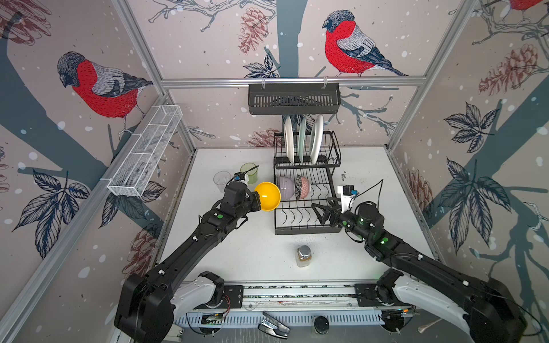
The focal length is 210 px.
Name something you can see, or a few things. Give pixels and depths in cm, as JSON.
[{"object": "pale green plate", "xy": [302, 133], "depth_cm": 77.7}, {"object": "white plate blue rim", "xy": [316, 141], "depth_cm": 77.0}, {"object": "spice jar silver lid", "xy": [304, 257], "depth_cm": 73.4}, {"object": "white plate", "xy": [288, 133], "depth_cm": 78.1}, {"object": "white wire mesh shelf", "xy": [155, 131], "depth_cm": 86.9}]
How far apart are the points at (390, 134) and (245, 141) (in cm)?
85.7
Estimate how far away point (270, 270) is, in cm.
82.7
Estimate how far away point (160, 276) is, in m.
0.424
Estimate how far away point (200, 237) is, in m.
0.522
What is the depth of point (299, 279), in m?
0.798
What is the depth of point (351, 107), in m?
1.086
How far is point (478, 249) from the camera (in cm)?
70.8
